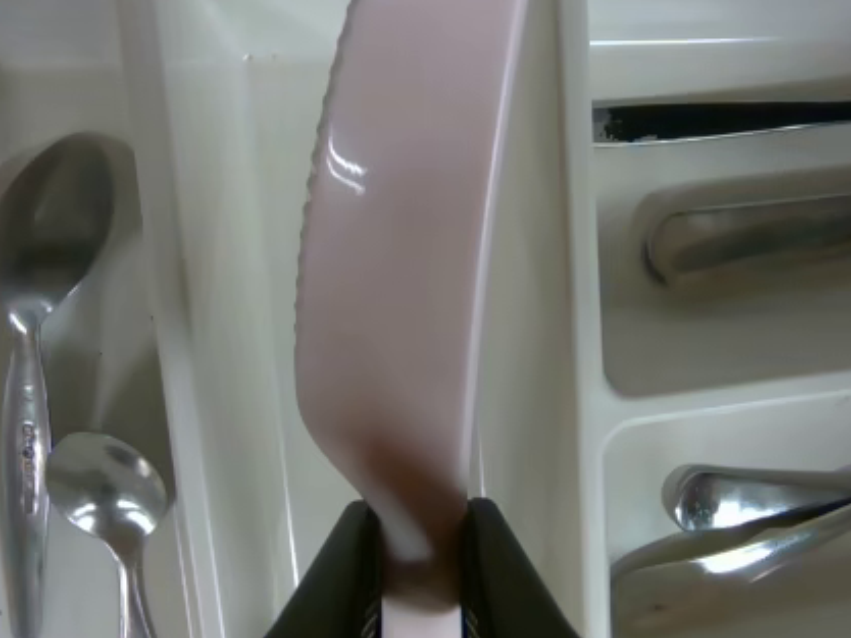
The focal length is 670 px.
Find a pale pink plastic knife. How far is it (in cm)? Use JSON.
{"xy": [415, 109], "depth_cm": 6.8}
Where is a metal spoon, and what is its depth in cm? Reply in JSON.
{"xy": [664, 592], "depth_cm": 19.8}
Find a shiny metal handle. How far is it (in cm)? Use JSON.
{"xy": [25, 451], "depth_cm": 16.7}
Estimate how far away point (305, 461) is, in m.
0.179
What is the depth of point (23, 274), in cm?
15.7
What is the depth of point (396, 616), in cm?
8.9
